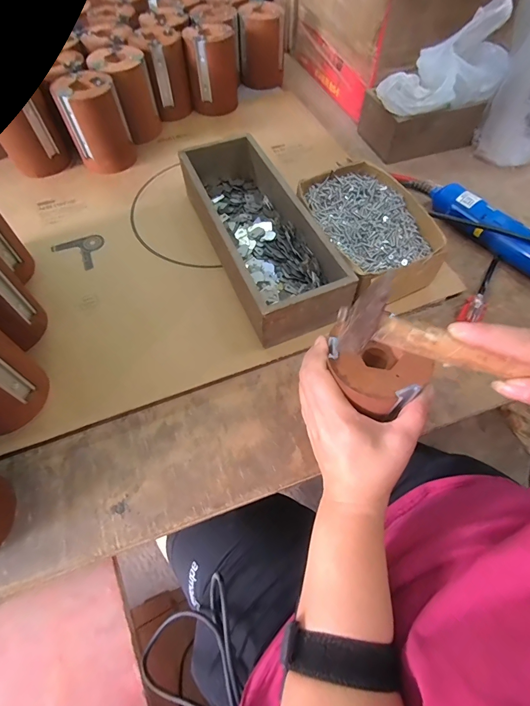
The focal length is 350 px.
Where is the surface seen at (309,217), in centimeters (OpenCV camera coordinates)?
(4.8, -14.6, 37.1)

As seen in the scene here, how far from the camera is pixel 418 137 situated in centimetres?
49.4

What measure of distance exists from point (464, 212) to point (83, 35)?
0.61m

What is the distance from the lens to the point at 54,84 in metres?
0.45

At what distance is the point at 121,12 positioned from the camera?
1.821 ft

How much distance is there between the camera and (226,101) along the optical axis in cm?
58.0

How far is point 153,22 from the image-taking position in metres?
0.54

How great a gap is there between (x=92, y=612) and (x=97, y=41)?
0.80m

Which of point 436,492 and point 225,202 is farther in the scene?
point 225,202

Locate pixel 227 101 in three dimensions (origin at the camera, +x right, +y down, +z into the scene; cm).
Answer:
(-6.4, -42.3, 58.1)

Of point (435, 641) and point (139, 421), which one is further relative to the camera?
point (139, 421)

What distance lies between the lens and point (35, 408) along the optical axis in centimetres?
32.5

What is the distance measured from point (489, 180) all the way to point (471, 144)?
7.9cm

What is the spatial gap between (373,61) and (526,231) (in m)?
0.34

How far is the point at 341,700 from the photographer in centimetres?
19.2

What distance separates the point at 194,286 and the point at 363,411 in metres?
0.24

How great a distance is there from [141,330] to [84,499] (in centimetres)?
17.5

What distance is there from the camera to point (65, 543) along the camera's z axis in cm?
28.9

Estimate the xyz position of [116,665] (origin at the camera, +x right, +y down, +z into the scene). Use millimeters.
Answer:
(-183, 384, 425)

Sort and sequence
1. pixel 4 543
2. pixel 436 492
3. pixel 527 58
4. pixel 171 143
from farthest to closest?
pixel 171 143, pixel 527 58, pixel 436 492, pixel 4 543

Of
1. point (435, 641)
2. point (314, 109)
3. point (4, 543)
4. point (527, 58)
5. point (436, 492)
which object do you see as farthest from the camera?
point (314, 109)

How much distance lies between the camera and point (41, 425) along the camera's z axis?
1.065 feet

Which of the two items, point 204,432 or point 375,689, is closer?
point 375,689
